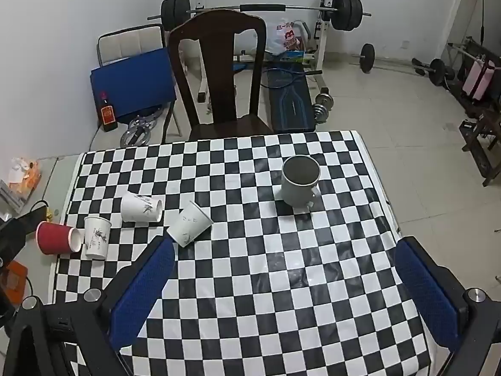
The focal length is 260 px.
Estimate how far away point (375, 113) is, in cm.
195.8
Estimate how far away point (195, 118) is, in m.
1.151
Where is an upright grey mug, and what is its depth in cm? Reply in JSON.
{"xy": [300, 187], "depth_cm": 51.8}
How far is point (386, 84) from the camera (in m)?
2.258
